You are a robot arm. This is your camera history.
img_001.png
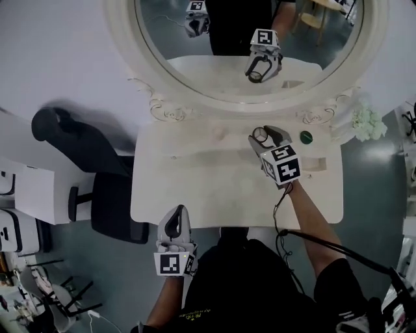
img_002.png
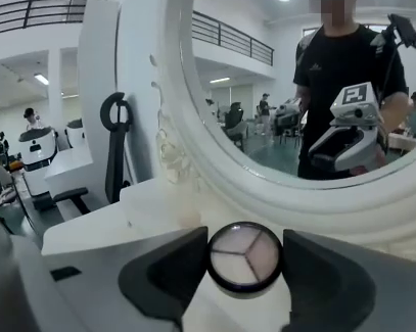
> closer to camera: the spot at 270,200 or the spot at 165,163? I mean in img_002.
spot at 270,200
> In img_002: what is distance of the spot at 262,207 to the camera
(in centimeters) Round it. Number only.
18
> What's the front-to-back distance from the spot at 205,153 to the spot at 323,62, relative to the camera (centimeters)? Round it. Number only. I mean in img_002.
17
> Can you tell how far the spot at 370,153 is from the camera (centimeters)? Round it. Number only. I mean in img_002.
16
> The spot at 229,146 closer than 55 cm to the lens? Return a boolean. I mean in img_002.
true
